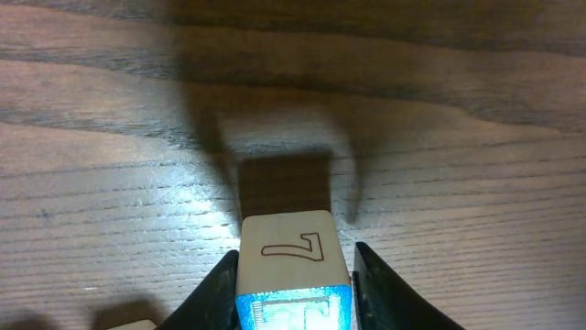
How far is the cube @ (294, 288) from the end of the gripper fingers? 0.8 inches.
